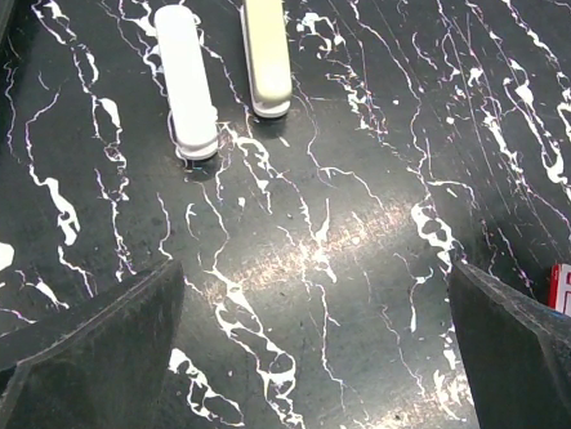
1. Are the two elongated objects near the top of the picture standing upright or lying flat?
They are lying flat on the surface.
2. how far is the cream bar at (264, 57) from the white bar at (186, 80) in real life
6.0 centimetres
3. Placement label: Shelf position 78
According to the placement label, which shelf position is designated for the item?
The designated shelf position is 78.
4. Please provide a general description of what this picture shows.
The picture shows a glossy black surface with white marble-like veins, on which two elongated pale objects lie near the top, with part of a red and white object at the right edge and dark gripper fingers in the lower corners.
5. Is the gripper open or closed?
The gripper is open.
